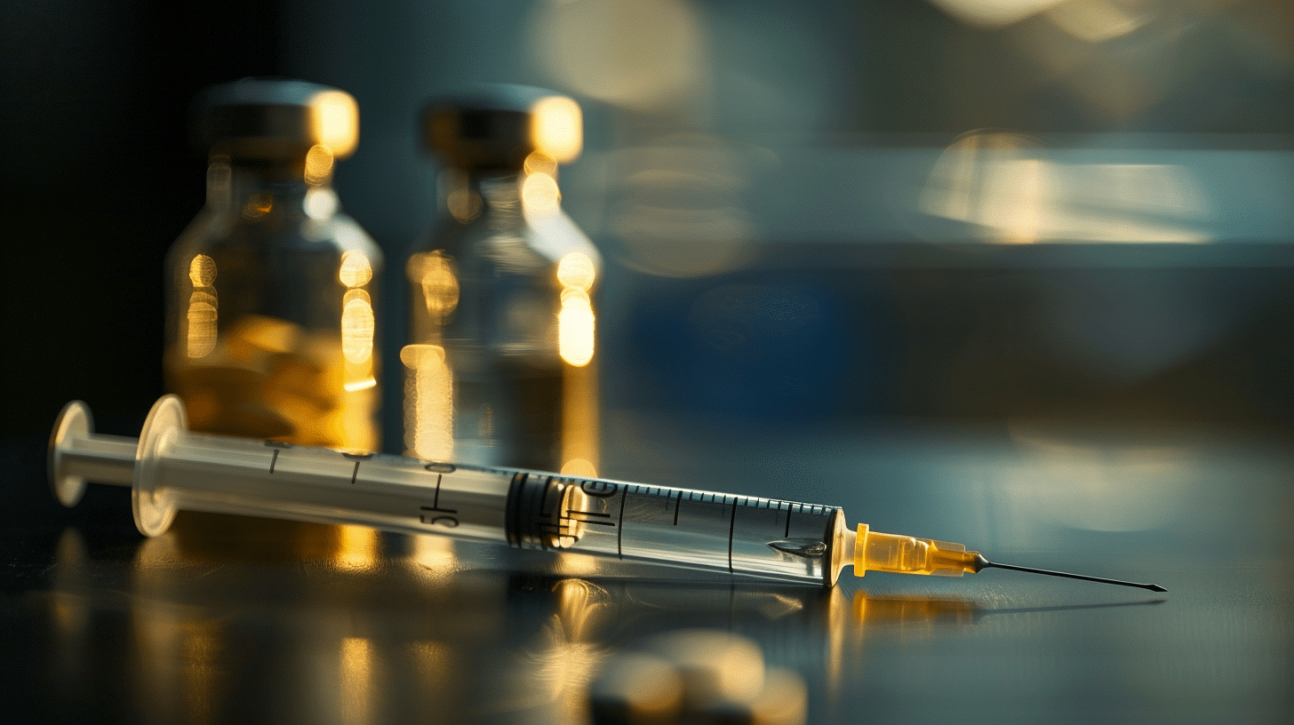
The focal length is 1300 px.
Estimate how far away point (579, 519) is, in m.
0.151
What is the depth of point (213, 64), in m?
0.292
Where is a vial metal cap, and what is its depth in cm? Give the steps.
Location: (275, 118)
Edges: (195, 115), (359, 121)
Span in the image = sqrt((359 - 195)^2 + (121 - 115)^2) = 164 px
Physical span: about 2.3 cm
Depth = focal length * physical span / span in the image = 1300 * 2.3 / 164 = 18.2 cm
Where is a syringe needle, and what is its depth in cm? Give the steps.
Location: (1066, 575)
Edges: (978, 562), (1166, 589)
Span in the image = sqrt((1166 - 978)^2 + (589 - 562)^2) = 190 px
Physical span: about 2.1 cm
Depth = focal length * physical span / span in the image = 1300 * 2.1 / 190 = 14.4 cm
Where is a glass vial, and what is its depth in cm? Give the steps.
Location: (501, 290)
Edges: (501, 84), (508, 465)
Span in the image = sqrt((508 - 501)^2 + (465 - 84)^2) = 381 px
Physical span: about 5.8 cm
Depth = focal length * physical span / span in the image = 1300 * 5.8 / 381 = 19.8 cm
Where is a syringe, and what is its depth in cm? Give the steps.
Location: (484, 504)
Edges: (50, 450), (1160, 589)
Span in the image = sqrt((1160 - 50)^2 + (589 - 450)^2) = 1119 px
Physical span: about 13.2 cm
Depth = focal length * physical span / span in the image = 1300 * 13.2 / 1119 = 15.3 cm
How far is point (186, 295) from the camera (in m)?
0.197
